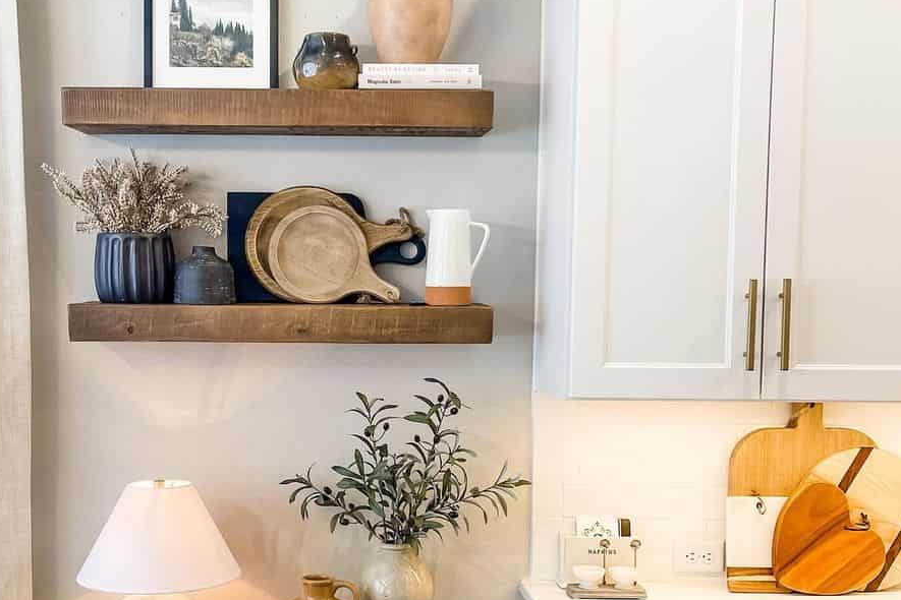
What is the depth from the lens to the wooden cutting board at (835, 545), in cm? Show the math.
Edge pixels: (827, 482), (827, 595)
Actual size across the line of sight ≈ 24.2 cm
Apparent size = 595 - 482 = 113 px
Focal length ≈ 1070 px
Depth = focal length · actual size / apparent size = 1070 · 24.2 / 113 = 229.2 cm
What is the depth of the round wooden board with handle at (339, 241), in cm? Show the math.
Edge pixels: (245, 236), (417, 236)
Actual size across the line of sight ≈ 36.4 cm
Apparent size = 417 - 245 = 172 px
Depth = focal length · actual size / apparent size = 1070 · 36.4 / 172 = 226.4 cm
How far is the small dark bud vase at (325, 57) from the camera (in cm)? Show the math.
Edge pixels: (292, 67), (360, 66)
Actual size across the line of sight ≈ 13.6 cm
Apparent size = √((360 - 292)² + (67 - 66)²) = 68 px
Depth = focal length · actual size / apparent size = 1070 · 13.6 / 68 = 214.0 cm
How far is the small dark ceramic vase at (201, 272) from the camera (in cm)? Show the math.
Edge pixels: (174, 276), (234, 276)
Actual size across the line of sight ≈ 12.1 cm
Apparent size = 234 - 174 = 60 px
Depth = focal length · actual size / apparent size = 1070 · 12.1 / 60 = 215.8 cm
